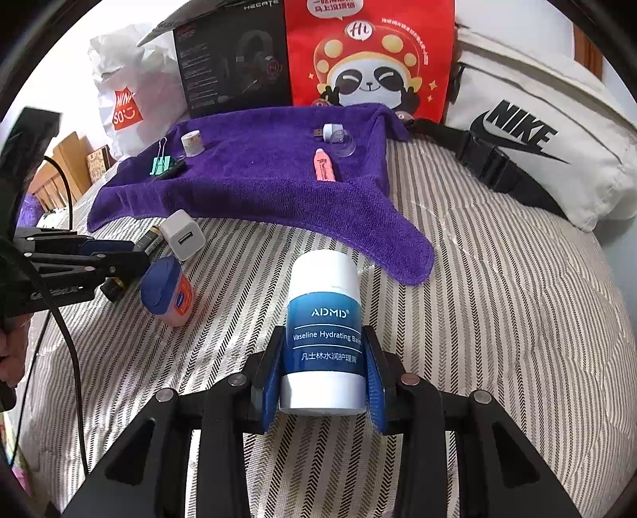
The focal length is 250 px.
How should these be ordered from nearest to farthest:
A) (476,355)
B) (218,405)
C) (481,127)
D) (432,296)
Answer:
(218,405) < (476,355) < (432,296) < (481,127)

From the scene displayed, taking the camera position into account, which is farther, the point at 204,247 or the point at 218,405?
the point at 204,247

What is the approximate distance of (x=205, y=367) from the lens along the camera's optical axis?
0.117 metres

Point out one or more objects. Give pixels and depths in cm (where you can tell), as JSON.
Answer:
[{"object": "clear suction cup", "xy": [343, 144]}, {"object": "bedspread", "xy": [497, 319], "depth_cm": 12.5}]

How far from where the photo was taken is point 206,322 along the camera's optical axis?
135mm

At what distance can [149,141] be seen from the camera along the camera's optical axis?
0.339 metres

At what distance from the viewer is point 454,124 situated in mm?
267

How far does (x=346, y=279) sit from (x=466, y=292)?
0.088m

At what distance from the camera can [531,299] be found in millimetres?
132

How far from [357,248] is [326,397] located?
0.338 ft

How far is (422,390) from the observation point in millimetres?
69

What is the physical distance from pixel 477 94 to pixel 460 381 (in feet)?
1.098

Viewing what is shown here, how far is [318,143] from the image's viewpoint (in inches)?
10.56

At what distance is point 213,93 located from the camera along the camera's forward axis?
1.020 ft

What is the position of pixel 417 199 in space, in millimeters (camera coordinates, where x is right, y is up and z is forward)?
(84, 63, 200)

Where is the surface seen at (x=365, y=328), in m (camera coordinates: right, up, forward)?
(0.019, -0.026, 0.107)

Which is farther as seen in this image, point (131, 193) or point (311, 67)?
point (311, 67)

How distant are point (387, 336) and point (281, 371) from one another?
0.061 m
